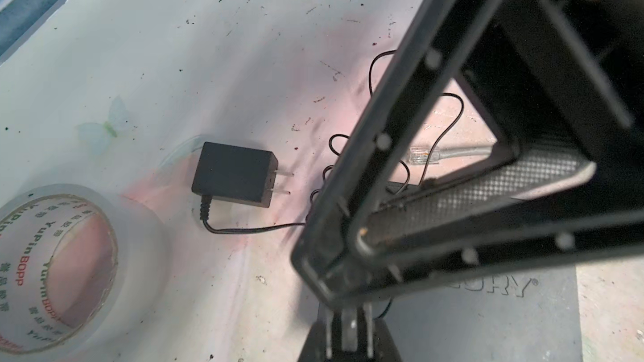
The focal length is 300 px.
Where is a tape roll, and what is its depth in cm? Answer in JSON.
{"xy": [46, 265], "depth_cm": 20.8}
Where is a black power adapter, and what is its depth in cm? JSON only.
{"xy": [233, 175], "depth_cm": 20.5}
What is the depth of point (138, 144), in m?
0.237
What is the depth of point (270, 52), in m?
0.261
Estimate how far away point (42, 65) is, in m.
0.255
